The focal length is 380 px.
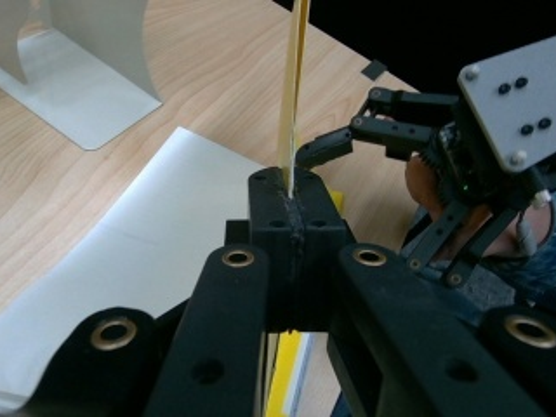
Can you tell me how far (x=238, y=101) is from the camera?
36.9 cm

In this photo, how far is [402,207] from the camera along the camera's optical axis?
358 millimetres

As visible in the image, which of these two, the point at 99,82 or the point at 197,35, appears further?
the point at 197,35

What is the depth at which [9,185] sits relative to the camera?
9.70 inches

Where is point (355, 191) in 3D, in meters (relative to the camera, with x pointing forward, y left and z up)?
(0.350, -0.070, 0.015)

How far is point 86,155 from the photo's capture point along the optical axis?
279 millimetres

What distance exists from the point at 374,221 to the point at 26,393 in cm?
27.6

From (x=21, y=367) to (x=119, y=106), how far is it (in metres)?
0.211

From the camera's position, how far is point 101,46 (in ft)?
1.068

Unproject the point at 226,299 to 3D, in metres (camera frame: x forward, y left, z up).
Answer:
(0.065, 0.009, -0.016)

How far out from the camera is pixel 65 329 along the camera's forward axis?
21.1 cm

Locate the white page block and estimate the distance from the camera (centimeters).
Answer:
[129, 261], 24.6 centimeters

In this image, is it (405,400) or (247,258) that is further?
(247,258)

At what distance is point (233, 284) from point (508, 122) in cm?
16.5

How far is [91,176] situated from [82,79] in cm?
10.6

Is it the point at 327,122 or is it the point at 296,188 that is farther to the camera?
the point at 327,122

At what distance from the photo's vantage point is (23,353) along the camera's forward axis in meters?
0.198

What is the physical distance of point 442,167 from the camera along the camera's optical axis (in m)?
0.230
